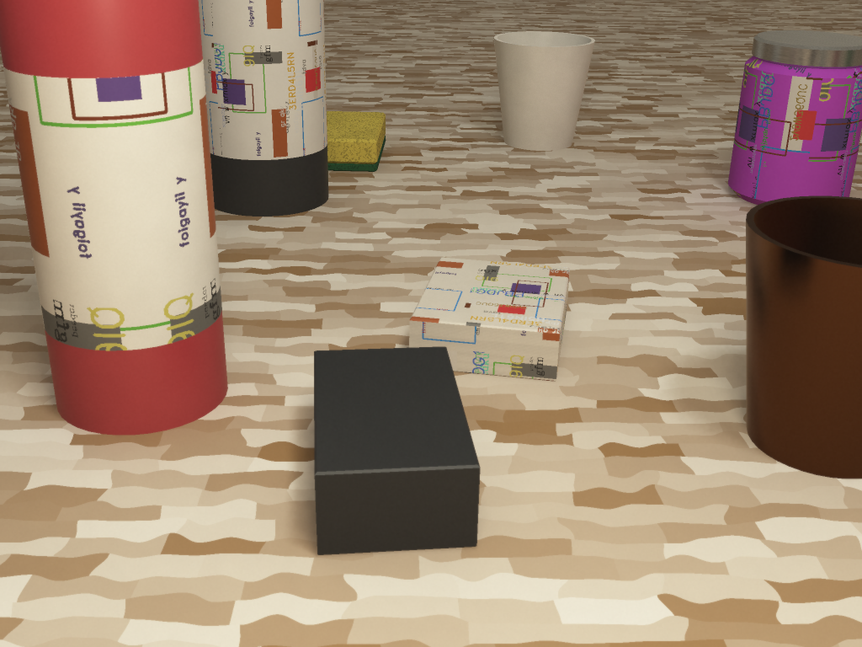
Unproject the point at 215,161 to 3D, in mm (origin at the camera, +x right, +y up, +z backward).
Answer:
(-149, 112, -691)

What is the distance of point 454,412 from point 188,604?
117 millimetres

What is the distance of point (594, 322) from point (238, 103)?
287 mm

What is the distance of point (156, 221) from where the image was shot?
39.5 cm

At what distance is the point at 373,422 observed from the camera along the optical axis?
371 millimetres

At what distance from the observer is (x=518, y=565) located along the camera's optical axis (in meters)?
0.351

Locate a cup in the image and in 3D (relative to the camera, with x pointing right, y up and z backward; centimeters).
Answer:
(541, 87), at (9.3, 19.8, -84.0)

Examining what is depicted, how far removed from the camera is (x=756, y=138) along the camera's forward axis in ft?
2.356

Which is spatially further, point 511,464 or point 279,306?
point 279,306

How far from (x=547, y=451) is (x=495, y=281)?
0.127 metres

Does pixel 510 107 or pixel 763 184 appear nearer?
pixel 763 184

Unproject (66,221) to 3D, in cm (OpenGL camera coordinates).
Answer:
(-14.1, 3.9, -38.9)

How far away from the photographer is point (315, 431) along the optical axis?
0.365m

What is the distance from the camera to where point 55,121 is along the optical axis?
0.372 m

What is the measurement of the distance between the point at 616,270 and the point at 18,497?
1.206 ft

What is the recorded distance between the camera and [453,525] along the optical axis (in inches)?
13.95

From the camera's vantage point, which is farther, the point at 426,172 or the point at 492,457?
the point at 426,172

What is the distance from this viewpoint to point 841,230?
43.6 cm
